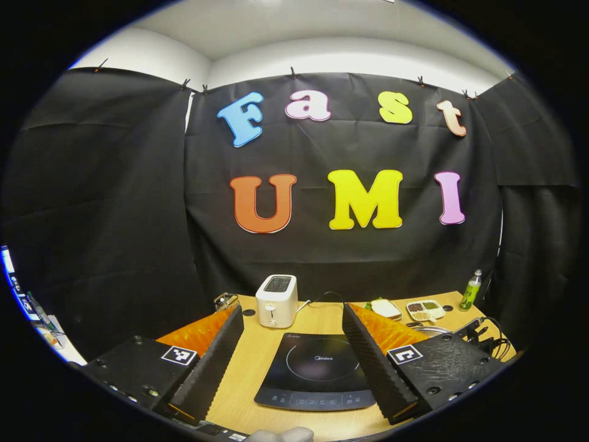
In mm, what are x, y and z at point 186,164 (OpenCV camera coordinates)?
(-555, -331, 866)

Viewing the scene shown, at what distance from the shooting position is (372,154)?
771 mm

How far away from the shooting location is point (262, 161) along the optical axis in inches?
33.02

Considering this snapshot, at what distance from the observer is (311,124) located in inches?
31.23

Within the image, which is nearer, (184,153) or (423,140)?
(423,140)

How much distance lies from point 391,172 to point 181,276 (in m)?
1.099

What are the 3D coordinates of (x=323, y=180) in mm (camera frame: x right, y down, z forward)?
(121, -198, 814)

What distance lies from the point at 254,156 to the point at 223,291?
772mm

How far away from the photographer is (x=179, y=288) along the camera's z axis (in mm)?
765

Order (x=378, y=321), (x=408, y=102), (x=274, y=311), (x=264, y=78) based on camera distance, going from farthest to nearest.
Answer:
(x=264, y=78) → (x=408, y=102) → (x=274, y=311) → (x=378, y=321)

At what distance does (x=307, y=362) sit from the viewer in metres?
0.377

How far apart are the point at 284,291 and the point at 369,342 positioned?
56.0 cm

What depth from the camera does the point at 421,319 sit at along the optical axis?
50.6 centimetres

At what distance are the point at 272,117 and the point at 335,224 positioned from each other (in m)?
0.640

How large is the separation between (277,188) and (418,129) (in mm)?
770

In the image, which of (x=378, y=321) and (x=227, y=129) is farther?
(x=227, y=129)

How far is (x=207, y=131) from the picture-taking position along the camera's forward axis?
0.846 metres

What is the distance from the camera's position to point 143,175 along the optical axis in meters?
0.625

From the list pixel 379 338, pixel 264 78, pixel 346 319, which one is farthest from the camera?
pixel 264 78

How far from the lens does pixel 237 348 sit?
471 mm

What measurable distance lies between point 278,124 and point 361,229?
65.8cm

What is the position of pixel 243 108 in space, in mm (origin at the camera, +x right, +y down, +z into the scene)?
(-260, -650, 826)

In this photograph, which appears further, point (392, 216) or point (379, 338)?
point (392, 216)
